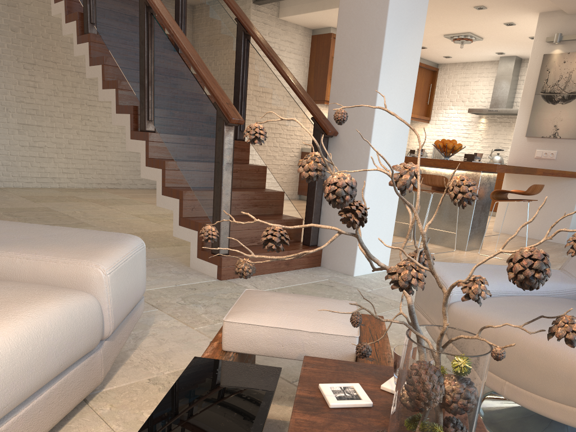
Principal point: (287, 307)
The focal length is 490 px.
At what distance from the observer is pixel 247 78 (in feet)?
13.8

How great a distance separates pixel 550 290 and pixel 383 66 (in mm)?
2122

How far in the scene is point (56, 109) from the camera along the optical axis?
24.0 feet

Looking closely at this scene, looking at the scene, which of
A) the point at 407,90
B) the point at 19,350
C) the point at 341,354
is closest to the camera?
the point at 19,350

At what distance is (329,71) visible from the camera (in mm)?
8134

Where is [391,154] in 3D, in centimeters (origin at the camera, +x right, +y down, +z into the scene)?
(77, -114, 367)

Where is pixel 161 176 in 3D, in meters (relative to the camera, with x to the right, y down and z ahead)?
(-0.96, -0.98, 3.70)

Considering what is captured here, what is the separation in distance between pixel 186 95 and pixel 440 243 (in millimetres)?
3286

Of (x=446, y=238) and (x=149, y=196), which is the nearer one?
(x=446, y=238)

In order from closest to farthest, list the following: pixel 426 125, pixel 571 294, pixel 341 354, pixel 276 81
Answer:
pixel 341 354 → pixel 571 294 → pixel 276 81 → pixel 426 125

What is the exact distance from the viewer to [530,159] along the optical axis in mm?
6620

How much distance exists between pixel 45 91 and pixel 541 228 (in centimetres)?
729

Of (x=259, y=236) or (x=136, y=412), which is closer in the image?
(x=136, y=412)

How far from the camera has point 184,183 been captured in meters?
3.78

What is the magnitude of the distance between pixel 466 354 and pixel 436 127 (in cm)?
1083

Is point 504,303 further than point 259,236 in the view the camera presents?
No

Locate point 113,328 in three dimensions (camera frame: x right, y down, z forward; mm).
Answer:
(-612, 75, 1724)

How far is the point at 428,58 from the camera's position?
9736 mm

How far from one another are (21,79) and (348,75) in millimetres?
5592

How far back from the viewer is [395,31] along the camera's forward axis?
3318 millimetres

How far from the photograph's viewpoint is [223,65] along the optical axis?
4.42 metres

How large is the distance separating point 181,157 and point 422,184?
3053 millimetres

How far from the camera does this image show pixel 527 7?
20.1 feet
